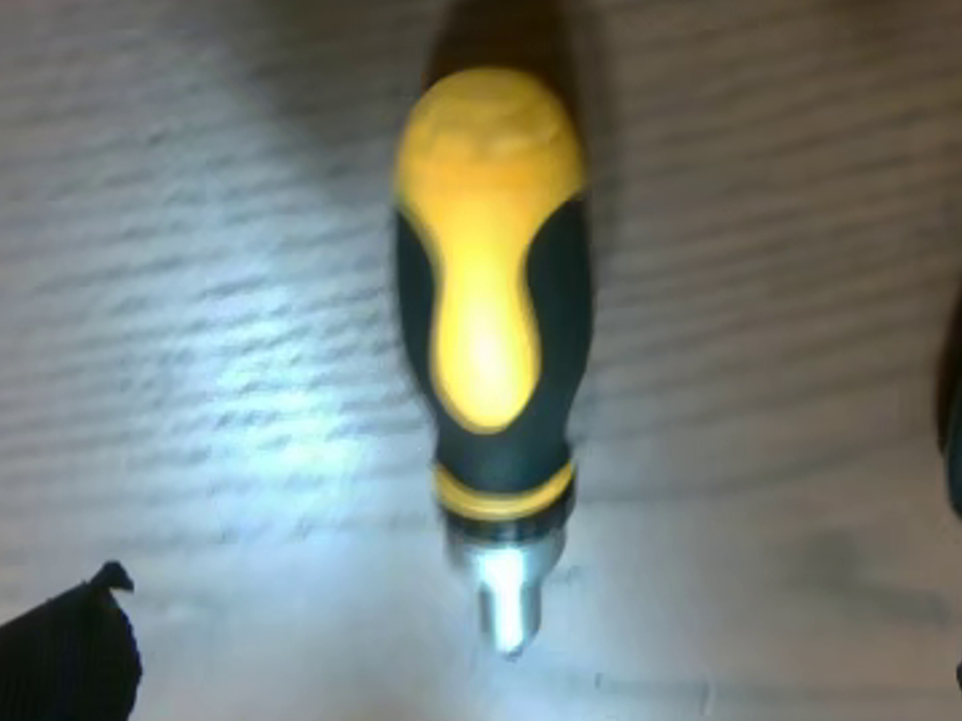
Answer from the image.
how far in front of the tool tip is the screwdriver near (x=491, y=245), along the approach 3.6 centimetres
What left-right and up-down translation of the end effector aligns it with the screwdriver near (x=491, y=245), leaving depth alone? 0.7 centimetres left, 3.5 centimetres up
